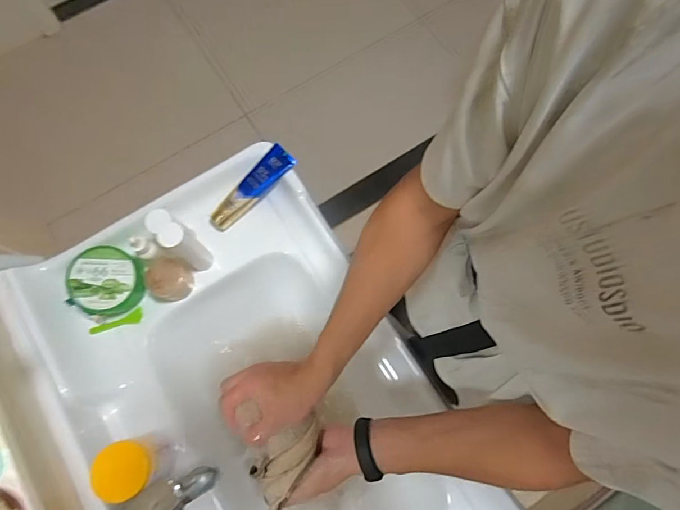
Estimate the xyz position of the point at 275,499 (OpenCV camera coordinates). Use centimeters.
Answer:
(-7.3, 27.5, 49.6)

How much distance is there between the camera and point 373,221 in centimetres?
44.6

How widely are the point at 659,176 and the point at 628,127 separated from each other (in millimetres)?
31

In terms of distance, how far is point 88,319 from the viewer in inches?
26.94

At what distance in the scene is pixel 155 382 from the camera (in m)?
0.705

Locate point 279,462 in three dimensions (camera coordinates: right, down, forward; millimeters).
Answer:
(-67, 231, 489)

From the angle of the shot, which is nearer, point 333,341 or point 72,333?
point 333,341

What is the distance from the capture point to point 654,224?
9.48 inches

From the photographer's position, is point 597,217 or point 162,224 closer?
point 597,217

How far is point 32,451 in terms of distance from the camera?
21.84 inches

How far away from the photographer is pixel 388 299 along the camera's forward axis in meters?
0.470

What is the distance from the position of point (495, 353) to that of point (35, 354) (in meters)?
0.611

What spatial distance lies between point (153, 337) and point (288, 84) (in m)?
1.287

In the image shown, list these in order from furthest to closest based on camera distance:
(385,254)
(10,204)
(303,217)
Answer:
1. (10,204)
2. (303,217)
3. (385,254)

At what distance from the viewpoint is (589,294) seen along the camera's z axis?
0.292 meters

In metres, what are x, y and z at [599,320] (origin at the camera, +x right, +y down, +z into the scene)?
(0.170, 0.043, 0.288)

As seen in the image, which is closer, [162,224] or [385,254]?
[385,254]

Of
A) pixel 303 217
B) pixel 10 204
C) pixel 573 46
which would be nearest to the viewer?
pixel 573 46

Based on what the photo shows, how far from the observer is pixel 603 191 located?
26.1 centimetres

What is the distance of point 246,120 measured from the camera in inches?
68.59

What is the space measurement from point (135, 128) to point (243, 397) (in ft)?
4.907

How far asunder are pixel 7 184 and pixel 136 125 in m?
0.471

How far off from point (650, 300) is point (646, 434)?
103 mm
